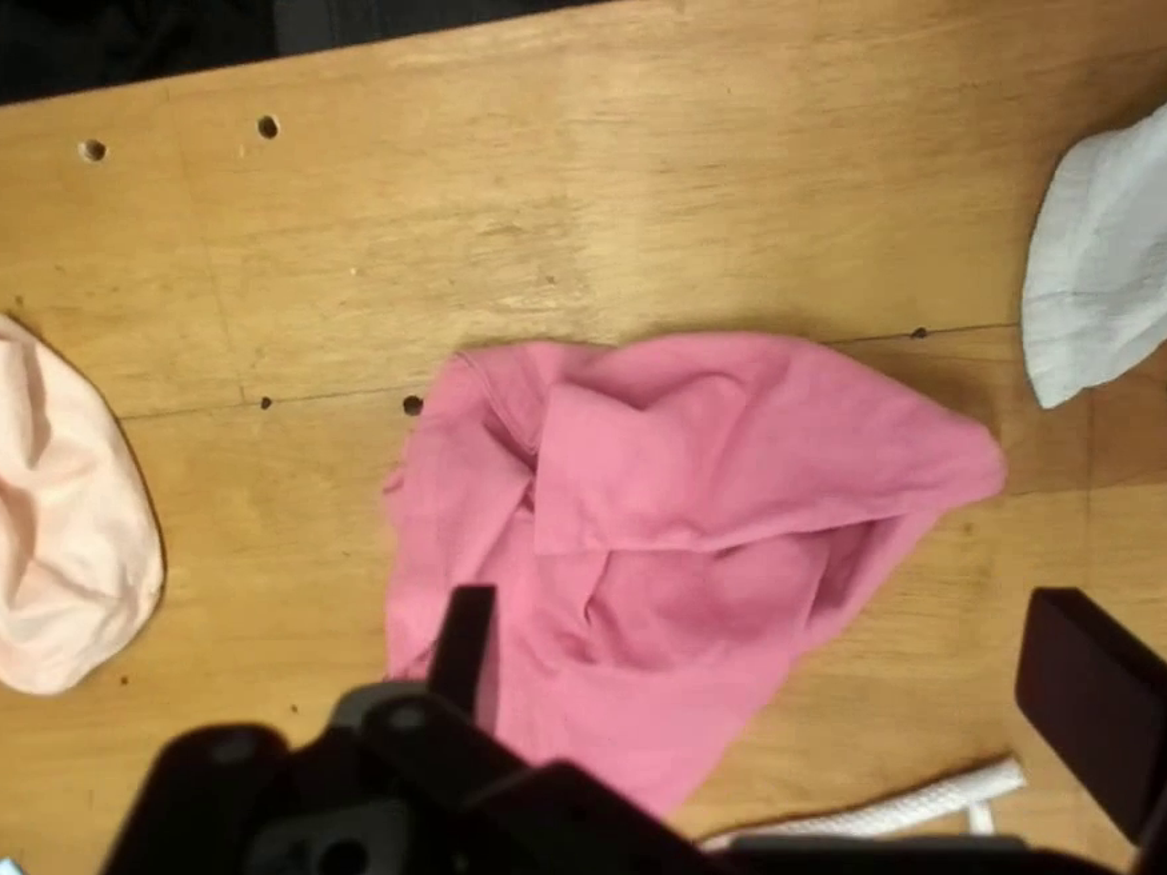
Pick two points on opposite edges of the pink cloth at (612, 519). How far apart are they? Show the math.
Actual size ≈ 20.3 cm
Edges: (419, 422), (836, 633)
Apparent size = √((836 − 419)² + (633 − 422)²) = 467 px
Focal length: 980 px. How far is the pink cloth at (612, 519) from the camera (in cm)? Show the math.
Distance = focal length × actual size / apparent size = 980 × 20.3 / 467 = 42.6 cm
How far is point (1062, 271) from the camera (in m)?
0.378
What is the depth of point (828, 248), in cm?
39.7
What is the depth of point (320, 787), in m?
0.111
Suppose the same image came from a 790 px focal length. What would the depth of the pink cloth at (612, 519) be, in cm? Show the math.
Distance = focal length × actual size / apparent size = 790 × 20.3 / 467 = 34.3 cm
